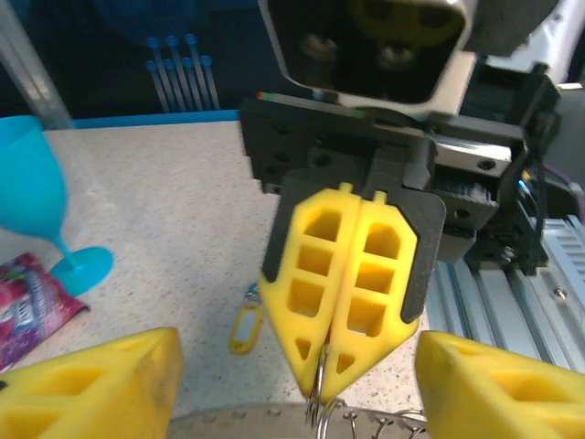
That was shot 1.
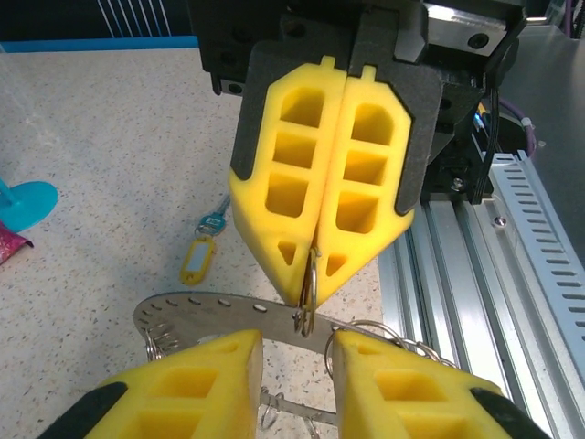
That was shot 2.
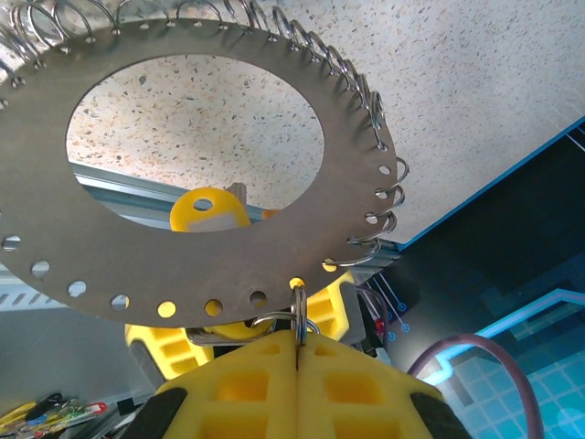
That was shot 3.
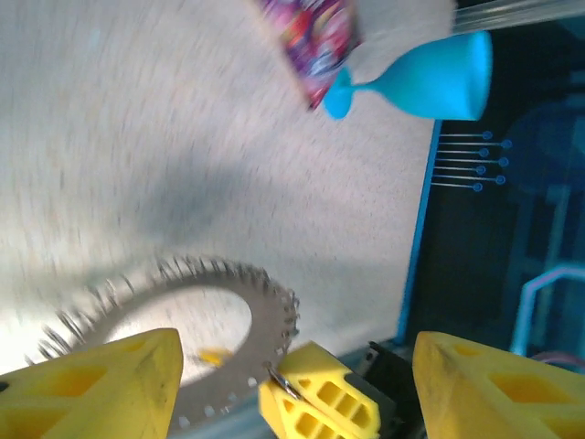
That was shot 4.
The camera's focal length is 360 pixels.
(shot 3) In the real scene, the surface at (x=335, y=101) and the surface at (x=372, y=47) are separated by 11 centimeters, point to point.
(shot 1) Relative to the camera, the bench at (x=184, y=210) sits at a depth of 46 centimeters.
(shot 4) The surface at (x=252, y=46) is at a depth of 34 centimeters.
